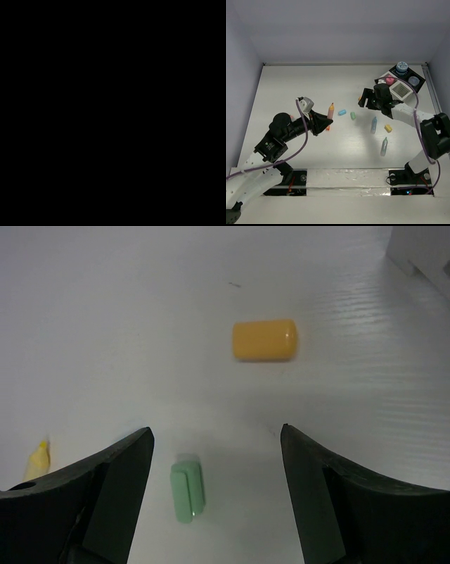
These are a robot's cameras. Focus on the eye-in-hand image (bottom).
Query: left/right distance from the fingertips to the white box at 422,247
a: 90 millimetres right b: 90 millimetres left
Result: a: 90 millimetres right
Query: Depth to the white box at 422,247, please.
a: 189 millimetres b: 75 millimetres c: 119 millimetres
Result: c: 119 millimetres
